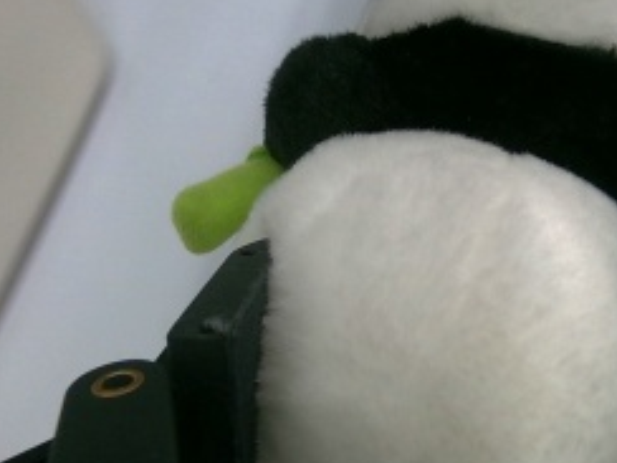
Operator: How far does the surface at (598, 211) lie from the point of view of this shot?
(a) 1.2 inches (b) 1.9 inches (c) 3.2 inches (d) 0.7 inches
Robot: (c) 3.2 inches
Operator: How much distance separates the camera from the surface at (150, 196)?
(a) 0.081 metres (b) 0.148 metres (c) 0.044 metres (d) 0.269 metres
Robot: (d) 0.269 metres
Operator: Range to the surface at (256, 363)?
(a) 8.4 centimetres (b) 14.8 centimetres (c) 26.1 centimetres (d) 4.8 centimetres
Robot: (a) 8.4 centimetres
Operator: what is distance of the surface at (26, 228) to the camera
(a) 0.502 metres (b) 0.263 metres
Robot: (b) 0.263 metres
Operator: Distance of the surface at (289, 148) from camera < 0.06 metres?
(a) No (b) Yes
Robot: (a) No
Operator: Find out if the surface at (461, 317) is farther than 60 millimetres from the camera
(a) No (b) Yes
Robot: (b) Yes
